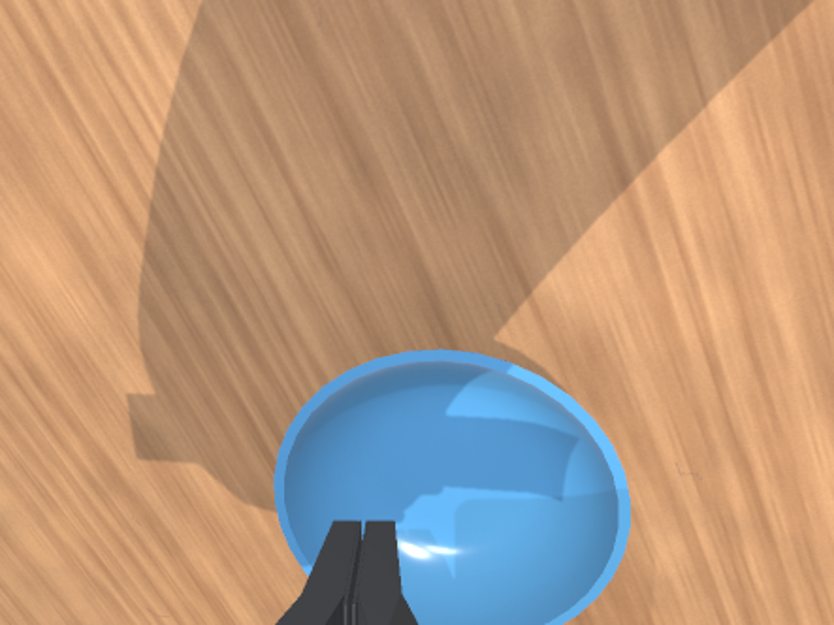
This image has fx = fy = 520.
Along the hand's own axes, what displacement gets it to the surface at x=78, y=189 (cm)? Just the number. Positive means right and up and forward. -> [-8.8, +9.3, +4.0]
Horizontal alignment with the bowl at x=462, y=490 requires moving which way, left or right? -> right
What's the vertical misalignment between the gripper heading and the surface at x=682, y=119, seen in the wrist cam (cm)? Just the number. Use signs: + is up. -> +10.6
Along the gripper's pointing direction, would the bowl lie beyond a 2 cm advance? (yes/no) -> yes
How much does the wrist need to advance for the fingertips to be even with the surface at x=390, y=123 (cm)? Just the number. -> 2.1
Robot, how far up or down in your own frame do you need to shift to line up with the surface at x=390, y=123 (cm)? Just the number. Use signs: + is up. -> +10.8
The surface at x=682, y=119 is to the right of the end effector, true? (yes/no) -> yes
